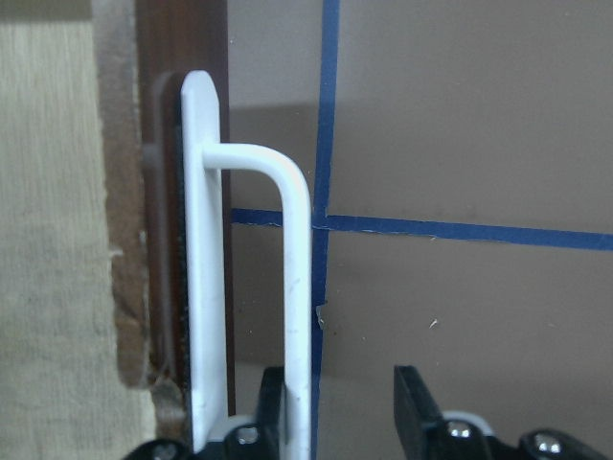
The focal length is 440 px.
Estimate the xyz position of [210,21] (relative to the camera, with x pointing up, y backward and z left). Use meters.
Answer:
(0.072, -0.154, 0.036)

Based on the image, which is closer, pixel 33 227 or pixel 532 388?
pixel 33 227

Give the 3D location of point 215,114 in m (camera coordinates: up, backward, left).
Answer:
(0.036, -0.143, 0.031)

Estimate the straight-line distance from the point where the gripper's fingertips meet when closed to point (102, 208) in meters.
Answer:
0.124

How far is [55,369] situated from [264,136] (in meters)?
0.172

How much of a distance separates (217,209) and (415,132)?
0.533ft

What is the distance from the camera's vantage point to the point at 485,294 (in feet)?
0.893

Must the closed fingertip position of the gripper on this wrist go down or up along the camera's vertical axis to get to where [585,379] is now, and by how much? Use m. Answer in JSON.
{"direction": "down", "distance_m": 0.033}

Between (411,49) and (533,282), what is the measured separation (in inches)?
6.22

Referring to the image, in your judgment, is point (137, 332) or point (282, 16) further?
point (282, 16)

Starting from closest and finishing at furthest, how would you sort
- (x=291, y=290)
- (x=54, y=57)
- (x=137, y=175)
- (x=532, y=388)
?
(x=137, y=175)
(x=291, y=290)
(x=54, y=57)
(x=532, y=388)

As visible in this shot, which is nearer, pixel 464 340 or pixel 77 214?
pixel 77 214

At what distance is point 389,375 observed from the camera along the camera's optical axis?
0.288m

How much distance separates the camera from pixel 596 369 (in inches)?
10.45

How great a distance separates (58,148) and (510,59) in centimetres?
24.1

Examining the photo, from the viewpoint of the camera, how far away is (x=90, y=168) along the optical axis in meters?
0.189

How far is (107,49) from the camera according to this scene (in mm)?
116

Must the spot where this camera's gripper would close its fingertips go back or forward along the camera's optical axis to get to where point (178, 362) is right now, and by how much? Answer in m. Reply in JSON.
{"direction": "back", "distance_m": 0.023}

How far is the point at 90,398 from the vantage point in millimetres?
193

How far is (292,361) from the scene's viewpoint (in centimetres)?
15.2

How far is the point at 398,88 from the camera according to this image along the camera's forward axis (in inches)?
10.55

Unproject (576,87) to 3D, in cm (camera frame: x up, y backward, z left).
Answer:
(8.0, -25.1, -15.0)

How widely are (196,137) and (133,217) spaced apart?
3.0 cm

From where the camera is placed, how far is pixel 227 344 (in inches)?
6.39

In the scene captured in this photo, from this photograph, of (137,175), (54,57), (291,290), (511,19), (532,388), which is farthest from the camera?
(532,388)

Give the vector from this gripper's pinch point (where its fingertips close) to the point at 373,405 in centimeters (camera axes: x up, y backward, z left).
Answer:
(-5.8, -13.2, -2.9)

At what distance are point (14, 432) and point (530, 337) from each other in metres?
0.277
